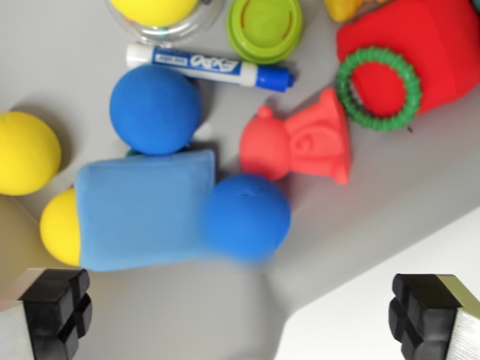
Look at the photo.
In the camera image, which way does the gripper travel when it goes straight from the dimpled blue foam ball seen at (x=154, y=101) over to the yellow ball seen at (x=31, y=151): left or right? left
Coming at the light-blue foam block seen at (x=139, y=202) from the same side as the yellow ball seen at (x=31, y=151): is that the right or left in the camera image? left
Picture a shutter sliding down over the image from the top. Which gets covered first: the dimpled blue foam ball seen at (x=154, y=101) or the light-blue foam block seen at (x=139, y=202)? the dimpled blue foam ball
